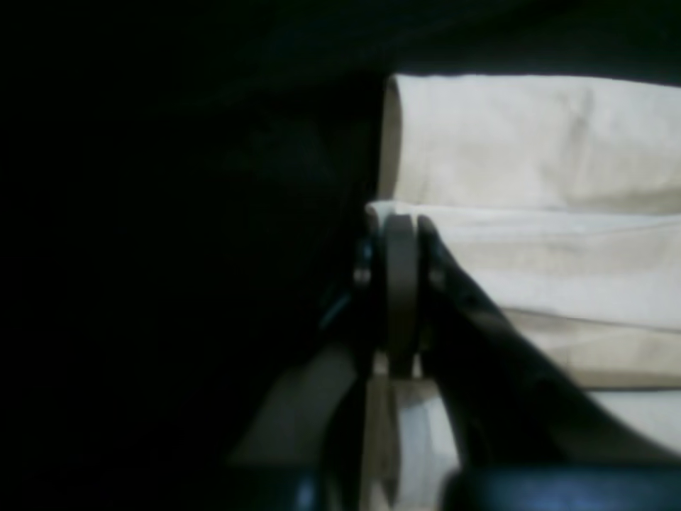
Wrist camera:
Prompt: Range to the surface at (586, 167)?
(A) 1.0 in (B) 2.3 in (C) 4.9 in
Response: C

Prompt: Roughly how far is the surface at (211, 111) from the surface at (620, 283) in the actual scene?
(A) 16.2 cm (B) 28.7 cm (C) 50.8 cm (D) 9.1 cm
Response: A

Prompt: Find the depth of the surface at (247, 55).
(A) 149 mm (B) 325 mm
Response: A

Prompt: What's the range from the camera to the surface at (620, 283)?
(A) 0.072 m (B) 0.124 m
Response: B

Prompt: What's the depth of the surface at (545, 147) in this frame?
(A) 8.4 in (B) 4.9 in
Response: B

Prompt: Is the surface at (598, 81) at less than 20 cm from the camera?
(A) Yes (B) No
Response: A

